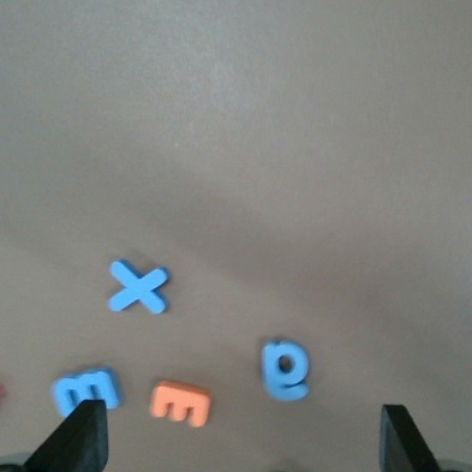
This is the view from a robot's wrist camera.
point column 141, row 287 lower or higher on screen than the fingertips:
Higher.
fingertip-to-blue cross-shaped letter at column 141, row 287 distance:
12 cm.
